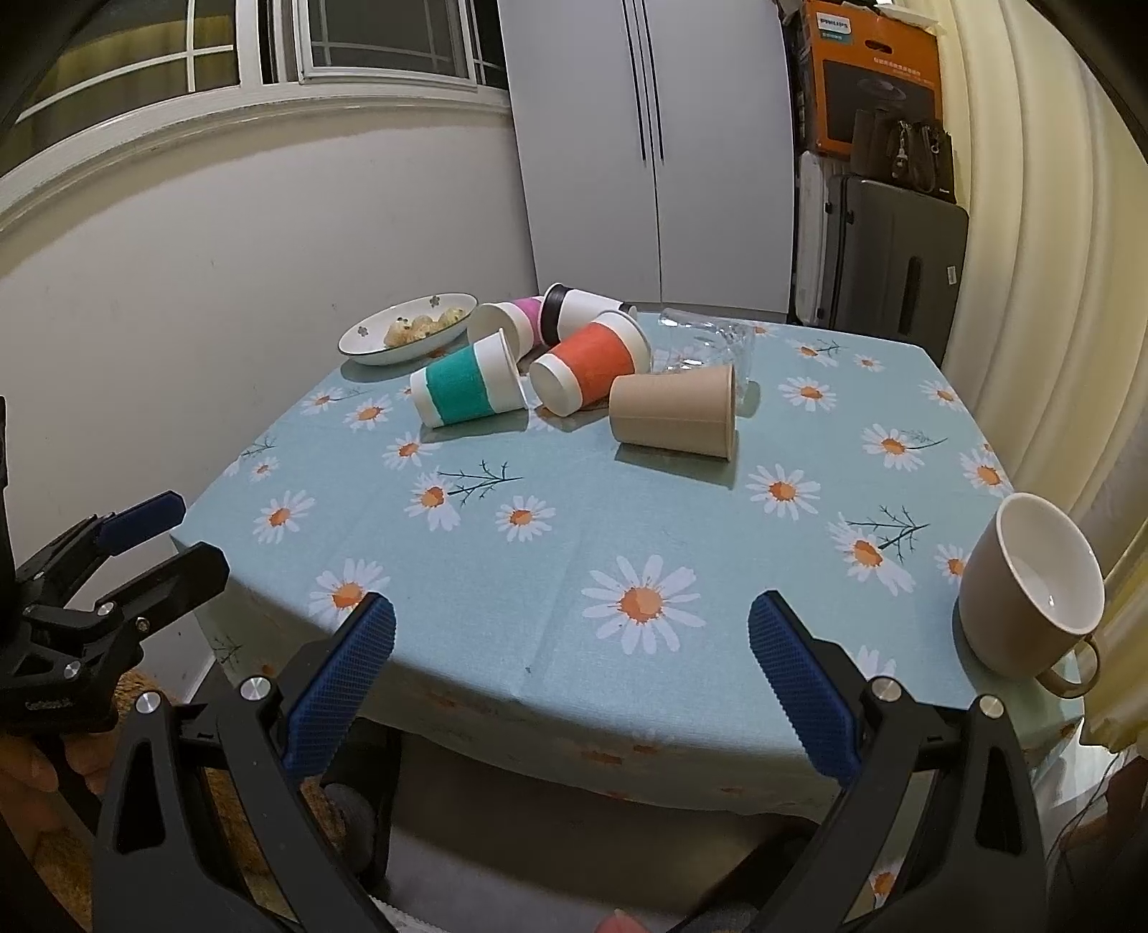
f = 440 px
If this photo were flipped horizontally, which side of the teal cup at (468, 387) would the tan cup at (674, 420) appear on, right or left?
Left.

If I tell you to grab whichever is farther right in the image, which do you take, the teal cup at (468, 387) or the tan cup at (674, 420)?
The tan cup.

